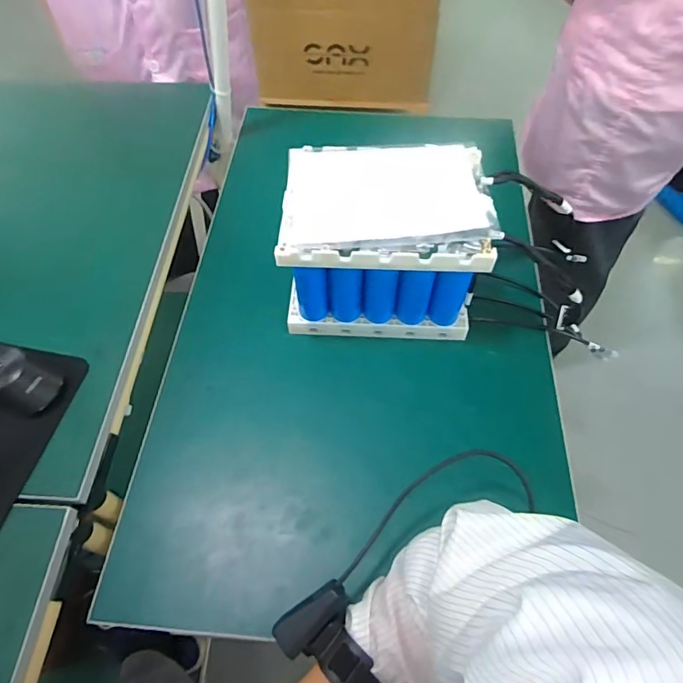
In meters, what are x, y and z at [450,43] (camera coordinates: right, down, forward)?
(0.469, -1.279, 2.065)

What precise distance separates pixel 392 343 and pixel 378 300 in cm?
7.5

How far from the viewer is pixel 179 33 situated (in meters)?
0.87

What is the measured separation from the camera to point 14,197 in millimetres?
725

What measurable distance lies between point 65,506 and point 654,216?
1876 millimetres

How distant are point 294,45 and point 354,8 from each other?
24.1 centimetres

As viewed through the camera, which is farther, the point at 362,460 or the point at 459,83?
the point at 459,83

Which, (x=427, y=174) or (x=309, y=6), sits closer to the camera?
(x=427, y=174)

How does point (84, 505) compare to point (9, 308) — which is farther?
point (9, 308)

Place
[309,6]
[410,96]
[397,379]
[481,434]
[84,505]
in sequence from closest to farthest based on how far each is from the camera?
[84,505], [481,434], [397,379], [309,6], [410,96]

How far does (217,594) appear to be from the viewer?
49.2 centimetres

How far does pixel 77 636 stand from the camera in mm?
859

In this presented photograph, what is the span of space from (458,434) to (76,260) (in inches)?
22.45

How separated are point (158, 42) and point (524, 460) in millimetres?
932

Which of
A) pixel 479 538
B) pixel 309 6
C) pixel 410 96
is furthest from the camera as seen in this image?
pixel 410 96

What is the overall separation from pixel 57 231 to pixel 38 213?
0.05m

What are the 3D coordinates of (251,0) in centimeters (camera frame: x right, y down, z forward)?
(-29.0, -109.6, 154.4)

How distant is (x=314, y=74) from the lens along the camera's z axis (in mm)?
1746

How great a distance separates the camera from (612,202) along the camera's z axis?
0.84 metres

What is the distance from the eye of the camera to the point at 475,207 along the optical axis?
53.1 centimetres

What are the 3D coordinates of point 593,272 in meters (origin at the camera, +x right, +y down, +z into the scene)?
(0.525, -0.143, 1.002)

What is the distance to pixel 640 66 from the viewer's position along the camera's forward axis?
2.243 feet

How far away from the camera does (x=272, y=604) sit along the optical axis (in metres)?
0.48
